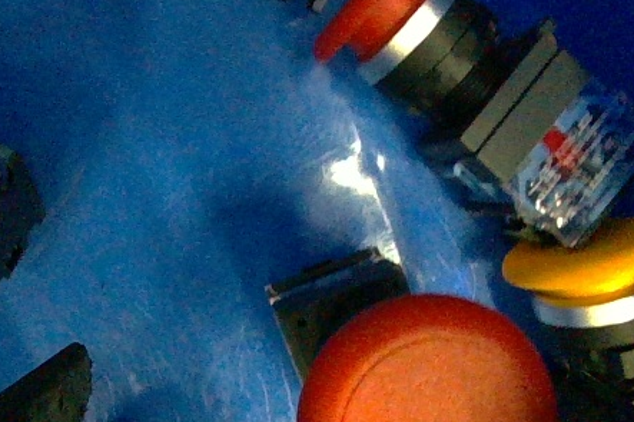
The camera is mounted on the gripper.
### In which direction and by how much should the end effector translate sideways to align with the red cap at x=427, y=411? Report lengths in mm. Roughly is fine.
right: 13 mm

### Let me know the depth of the red cap at x=427, y=411. Report lengths in mm. Roughly is fine.
78 mm

